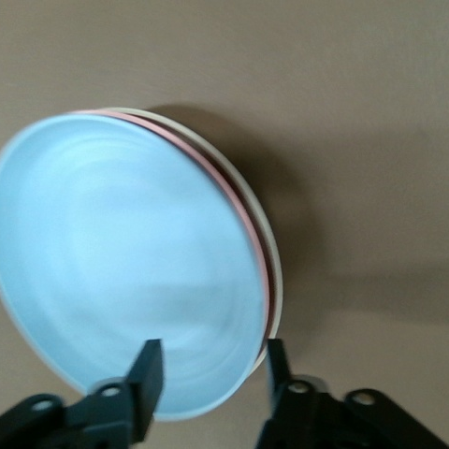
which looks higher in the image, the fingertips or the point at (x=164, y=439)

In the image, the fingertips appear higher than the point at (x=164, y=439).

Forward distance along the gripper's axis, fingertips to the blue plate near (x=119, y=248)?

Around 86 mm to go.

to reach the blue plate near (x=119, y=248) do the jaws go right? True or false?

false

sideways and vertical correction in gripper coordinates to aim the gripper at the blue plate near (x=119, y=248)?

Move 68 mm to the left and 35 mm up.

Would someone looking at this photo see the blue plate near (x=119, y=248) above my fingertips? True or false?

True.

